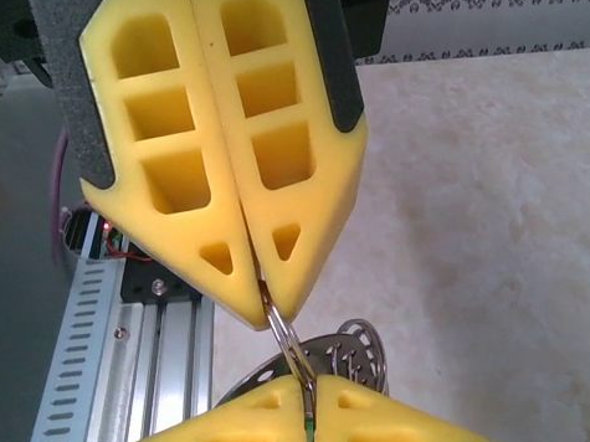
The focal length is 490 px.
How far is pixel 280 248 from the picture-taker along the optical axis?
88 millimetres

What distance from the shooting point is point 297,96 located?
0.293ft

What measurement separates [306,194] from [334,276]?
358 millimetres

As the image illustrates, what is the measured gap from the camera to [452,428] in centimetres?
7.0

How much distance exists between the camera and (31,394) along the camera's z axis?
381 mm

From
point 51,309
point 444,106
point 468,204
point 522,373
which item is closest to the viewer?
point 522,373

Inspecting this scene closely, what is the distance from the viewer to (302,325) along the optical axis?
407 mm

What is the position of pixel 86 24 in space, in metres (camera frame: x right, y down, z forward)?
(-0.035, -0.033, 0.083)

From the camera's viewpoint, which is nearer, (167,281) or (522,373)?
(522,373)

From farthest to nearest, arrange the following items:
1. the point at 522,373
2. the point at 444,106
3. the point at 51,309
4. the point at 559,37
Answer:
1. the point at 559,37
2. the point at 444,106
3. the point at 51,309
4. the point at 522,373

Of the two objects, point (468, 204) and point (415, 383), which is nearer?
point (415, 383)

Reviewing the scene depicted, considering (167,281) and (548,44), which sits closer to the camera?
(167,281)

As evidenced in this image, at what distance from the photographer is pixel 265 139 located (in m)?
0.086

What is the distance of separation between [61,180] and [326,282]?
31.6 centimetres

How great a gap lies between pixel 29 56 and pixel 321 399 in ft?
0.351

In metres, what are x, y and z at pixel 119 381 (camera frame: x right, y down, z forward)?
(-0.136, 0.125, 0.384)

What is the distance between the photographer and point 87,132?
0.273 ft

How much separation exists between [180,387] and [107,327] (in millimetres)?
89

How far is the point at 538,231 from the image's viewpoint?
0.459 meters

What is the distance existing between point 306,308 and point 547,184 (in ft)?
0.947

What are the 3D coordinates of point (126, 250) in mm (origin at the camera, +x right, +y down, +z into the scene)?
(-159, 27, 465)

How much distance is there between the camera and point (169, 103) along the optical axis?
0.086m
